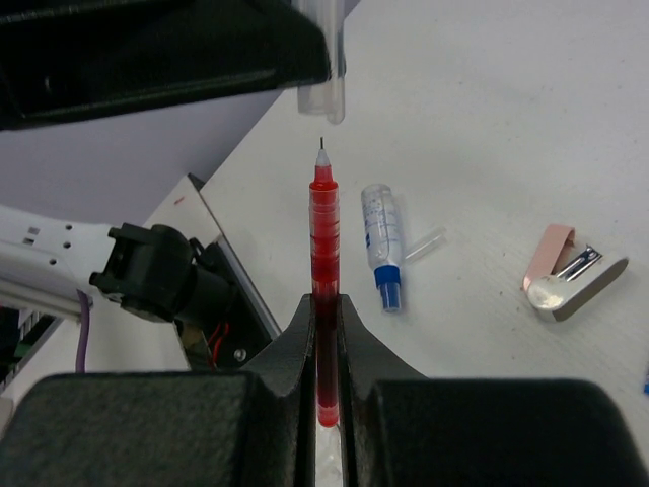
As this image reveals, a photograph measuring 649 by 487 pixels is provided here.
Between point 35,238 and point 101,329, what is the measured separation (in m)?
0.33

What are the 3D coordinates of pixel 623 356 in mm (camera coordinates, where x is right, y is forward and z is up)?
(185, 251, -68)

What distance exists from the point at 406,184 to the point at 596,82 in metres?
0.18

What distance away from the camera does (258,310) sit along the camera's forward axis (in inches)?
17.79

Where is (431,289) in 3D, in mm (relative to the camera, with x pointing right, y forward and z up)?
(86, 345, -35)

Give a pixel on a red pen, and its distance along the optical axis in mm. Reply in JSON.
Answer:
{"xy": [323, 232], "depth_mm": 126}

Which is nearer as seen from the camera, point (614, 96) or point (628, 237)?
point (628, 237)

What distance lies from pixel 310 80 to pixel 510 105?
34.3 cm

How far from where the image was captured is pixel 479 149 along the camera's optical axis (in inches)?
14.85

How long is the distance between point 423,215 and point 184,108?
437 mm

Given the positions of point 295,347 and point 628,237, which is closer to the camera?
point 295,347

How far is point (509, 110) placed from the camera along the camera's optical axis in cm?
37.6

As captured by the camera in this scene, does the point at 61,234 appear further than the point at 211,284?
No

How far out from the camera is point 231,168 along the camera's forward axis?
62.1 centimetres

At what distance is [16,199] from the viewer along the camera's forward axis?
56.9cm

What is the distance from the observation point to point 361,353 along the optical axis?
94 millimetres

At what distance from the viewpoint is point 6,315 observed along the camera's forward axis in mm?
1230

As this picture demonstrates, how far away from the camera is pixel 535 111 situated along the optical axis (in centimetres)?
36.0
